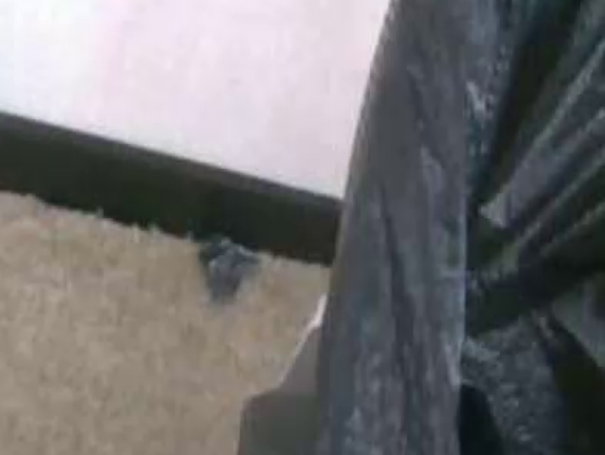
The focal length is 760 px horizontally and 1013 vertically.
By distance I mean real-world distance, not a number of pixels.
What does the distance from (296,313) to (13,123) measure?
0.231 metres

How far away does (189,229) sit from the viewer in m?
0.586

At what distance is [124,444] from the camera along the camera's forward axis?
49.3 cm

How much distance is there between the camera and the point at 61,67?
50.3cm

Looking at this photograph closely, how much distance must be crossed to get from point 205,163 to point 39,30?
0.135 meters

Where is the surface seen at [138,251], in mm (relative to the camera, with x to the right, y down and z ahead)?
(-124, 14, 568)

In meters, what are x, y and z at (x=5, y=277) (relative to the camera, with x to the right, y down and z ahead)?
(-0.208, 0.027, 0.522)

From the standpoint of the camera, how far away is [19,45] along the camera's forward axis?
491 millimetres

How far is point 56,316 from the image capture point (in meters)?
0.521

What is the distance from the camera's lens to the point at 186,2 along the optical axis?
0.478 m

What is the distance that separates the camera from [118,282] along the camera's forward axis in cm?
55.1

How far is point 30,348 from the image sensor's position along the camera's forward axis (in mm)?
503

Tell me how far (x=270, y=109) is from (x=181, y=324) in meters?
0.134

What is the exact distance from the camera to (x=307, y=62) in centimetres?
51.0

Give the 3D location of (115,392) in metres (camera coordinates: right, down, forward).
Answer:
(-0.128, 0.085, 0.508)

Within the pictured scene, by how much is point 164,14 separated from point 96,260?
0.153 meters
